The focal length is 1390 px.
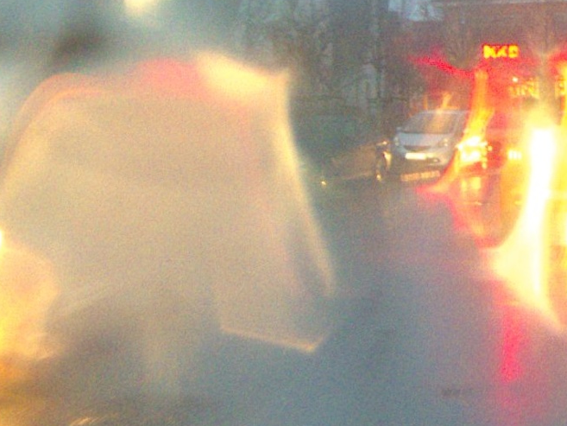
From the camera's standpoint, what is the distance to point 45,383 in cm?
860

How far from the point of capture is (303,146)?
26.9 m

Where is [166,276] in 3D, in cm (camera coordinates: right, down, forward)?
(-89, 45, 1096)

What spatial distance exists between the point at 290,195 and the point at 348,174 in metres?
1.23

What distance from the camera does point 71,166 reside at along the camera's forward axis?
9261 millimetres

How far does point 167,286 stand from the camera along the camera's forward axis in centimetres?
1106

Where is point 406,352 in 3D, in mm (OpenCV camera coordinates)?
(792, 853, 9024)

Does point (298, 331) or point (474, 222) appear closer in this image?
point (298, 331)

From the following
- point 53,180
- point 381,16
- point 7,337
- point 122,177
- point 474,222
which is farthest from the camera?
point 381,16

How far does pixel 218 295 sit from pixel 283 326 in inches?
66.0

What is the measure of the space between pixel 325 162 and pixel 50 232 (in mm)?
18416

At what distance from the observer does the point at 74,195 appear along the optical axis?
9177mm

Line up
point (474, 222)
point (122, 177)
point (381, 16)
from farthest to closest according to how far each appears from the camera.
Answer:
point (381, 16), point (474, 222), point (122, 177)

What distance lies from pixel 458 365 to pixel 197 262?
3996 millimetres

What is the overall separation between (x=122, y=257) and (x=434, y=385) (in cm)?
300

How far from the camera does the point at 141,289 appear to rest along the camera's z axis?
33.4 ft

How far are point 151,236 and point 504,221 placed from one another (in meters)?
7.93

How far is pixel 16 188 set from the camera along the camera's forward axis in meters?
8.85

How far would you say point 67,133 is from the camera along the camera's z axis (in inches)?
376

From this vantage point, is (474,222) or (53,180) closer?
(53,180)

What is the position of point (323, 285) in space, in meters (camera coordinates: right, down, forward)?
(0.35, 0.60, 12.26)

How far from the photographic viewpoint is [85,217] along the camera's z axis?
9.39 metres

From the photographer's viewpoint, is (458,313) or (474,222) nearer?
(458,313)
